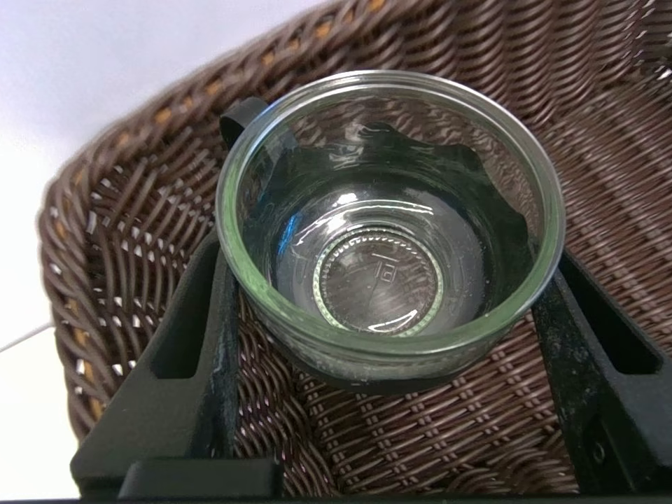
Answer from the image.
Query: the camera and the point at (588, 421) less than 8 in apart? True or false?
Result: True.
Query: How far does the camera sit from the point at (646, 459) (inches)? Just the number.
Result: 2.6
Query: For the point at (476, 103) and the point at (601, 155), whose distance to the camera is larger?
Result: point at (601, 155)
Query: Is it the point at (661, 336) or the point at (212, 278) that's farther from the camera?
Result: point at (661, 336)
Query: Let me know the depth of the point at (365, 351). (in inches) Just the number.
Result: 3.3
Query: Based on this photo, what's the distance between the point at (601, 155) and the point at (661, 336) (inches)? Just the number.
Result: 3.3
